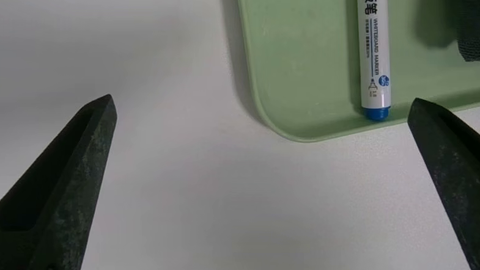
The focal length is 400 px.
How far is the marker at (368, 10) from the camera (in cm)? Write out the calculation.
Real span: about 1.6 cm
Opposite edges: (357, 11), (387, 10)
Apparent span = sqrt((387 - 357)^2 + (11 - 10)^2) = 30 px
Depth = focal length * real span / apparent span = 400 * 1.6 / 30 = 21.3 cm
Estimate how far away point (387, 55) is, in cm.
21.9
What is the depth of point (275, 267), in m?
0.254
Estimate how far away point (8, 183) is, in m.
0.212
